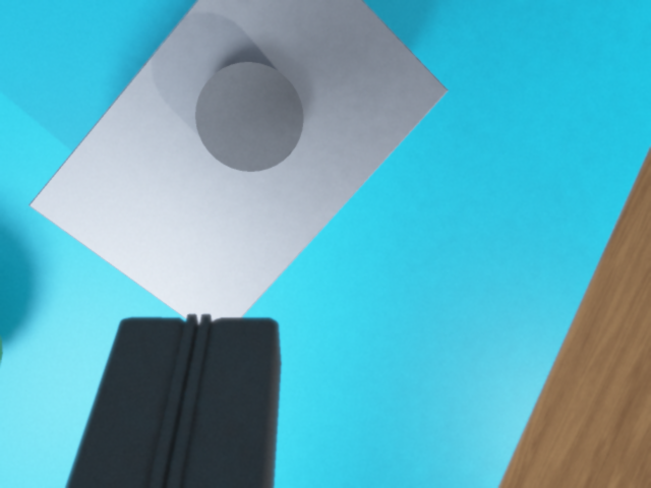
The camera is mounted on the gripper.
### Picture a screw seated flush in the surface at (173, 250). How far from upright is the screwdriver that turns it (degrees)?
0°.

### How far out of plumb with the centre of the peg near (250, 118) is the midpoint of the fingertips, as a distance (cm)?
3.9 cm.

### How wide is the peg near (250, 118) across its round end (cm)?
3.1 cm.

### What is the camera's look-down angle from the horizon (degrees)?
71°.

